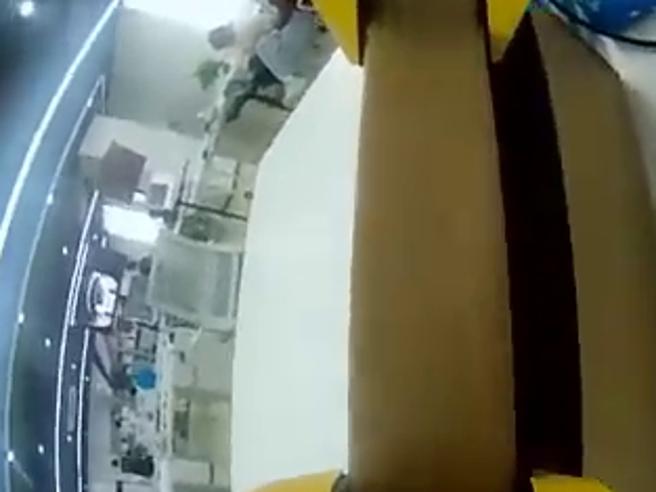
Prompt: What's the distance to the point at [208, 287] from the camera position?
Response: 234.8 centimetres

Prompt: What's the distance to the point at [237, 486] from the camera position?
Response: 80.1 centimetres

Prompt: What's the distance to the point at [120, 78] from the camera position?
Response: 502.4 centimetres

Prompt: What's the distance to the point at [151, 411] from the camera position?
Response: 473.5 centimetres

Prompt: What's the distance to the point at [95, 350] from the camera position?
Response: 510.7 centimetres

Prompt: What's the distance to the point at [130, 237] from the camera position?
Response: 397.5 centimetres

